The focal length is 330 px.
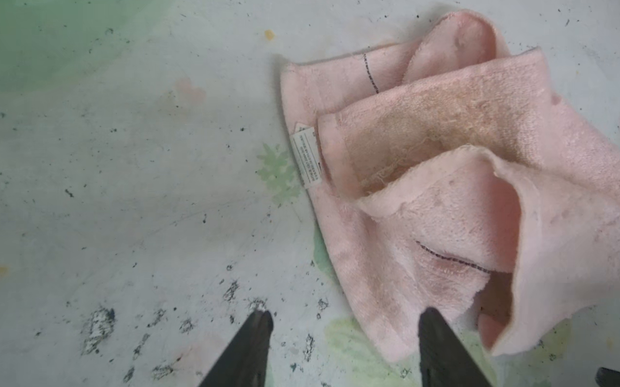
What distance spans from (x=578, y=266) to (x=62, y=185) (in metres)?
0.291

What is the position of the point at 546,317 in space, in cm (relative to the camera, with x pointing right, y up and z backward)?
(15.3, -7.4, -20.8)

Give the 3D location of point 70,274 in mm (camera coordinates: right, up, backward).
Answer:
(-108, -33, -170)

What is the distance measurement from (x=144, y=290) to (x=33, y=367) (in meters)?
0.047

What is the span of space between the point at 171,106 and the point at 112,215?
0.059 m

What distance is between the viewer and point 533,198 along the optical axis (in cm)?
15.3

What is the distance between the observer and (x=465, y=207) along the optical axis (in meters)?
0.179

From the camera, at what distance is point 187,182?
18.5 centimetres

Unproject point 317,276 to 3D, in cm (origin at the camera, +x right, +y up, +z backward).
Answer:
(0.5, -4.4, -20.2)

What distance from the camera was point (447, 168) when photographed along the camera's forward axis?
16.9cm

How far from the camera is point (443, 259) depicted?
19.1 centimetres

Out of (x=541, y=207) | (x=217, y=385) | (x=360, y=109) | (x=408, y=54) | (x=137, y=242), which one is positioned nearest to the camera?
(x=217, y=385)

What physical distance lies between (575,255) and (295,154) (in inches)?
7.12

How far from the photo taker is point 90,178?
6.83 inches

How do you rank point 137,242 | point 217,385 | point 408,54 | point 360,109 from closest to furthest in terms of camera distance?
1. point 217,385
2. point 137,242
3. point 360,109
4. point 408,54

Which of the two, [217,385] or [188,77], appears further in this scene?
[188,77]

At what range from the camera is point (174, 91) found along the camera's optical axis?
185mm

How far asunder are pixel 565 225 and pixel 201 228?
0.199 meters

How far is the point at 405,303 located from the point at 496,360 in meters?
0.101

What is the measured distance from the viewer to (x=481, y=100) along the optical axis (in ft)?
0.627

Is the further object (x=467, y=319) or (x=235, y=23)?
(x=467, y=319)

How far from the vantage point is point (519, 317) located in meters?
0.191

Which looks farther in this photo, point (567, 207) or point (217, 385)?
point (567, 207)
